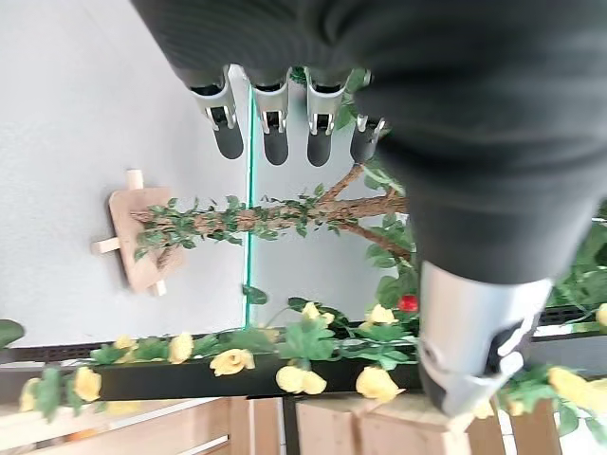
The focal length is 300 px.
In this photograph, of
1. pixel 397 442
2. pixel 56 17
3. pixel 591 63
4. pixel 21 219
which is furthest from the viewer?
pixel 56 17

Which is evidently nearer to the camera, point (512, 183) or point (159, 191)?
point (512, 183)

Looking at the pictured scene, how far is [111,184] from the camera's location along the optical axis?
2.813ft

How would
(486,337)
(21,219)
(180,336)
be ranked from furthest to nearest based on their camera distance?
1. (21,219)
2. (180,336)
3. (486,337)

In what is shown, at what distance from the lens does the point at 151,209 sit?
84.4 centimetres

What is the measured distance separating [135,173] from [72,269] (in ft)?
1.155

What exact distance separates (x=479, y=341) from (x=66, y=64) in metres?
1.157

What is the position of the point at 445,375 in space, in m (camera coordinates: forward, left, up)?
(0.077, -0.034, -0.034)

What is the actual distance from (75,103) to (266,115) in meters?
0.957

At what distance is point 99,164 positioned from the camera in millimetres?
836

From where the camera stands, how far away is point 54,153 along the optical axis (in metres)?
0.716

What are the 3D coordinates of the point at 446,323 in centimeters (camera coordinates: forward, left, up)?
(7.0, -3.2, -1.9)

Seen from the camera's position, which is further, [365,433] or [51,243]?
[51,243]

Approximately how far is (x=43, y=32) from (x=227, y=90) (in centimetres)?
103.3

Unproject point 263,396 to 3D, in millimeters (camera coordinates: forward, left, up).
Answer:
(155, 25, -79)

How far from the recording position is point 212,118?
0.144 meters

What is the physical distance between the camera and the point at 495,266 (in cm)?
5.8

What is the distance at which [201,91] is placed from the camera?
0.116 meters

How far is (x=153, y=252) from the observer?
860mm

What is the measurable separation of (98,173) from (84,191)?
0.270 feet

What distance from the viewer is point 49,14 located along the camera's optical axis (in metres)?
0.786

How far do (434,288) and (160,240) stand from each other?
2.889ft

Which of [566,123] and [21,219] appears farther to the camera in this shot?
[21,219]
